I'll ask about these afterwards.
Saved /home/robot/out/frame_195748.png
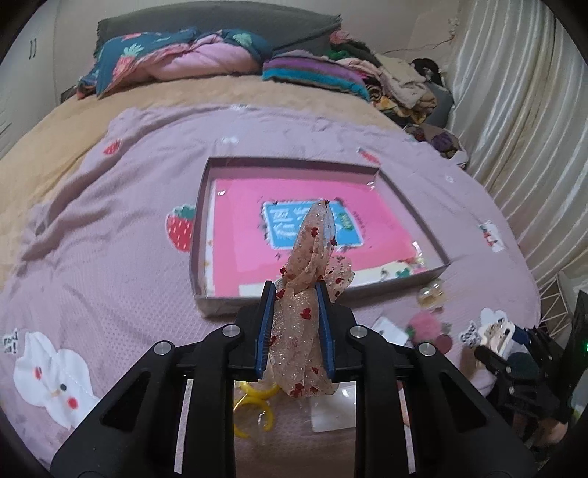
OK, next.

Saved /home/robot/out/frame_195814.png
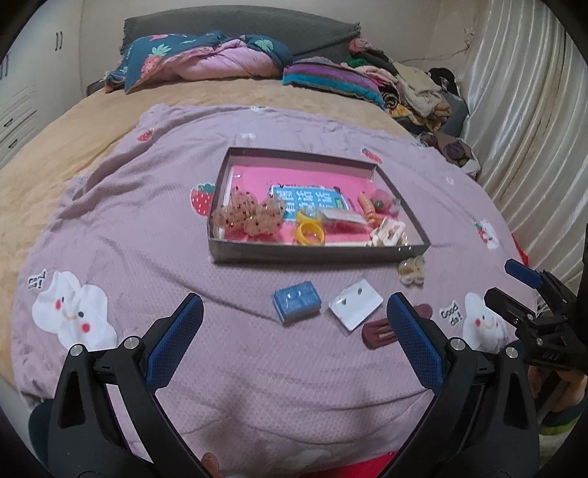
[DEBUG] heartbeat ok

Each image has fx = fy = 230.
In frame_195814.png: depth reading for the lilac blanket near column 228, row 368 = 179 millimetres
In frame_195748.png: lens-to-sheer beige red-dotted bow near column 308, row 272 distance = 118 millimetres
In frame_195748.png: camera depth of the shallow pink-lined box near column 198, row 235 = 222 millimetres
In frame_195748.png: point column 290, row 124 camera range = 520 millimetres
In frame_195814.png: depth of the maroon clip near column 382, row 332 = 230 millimetres
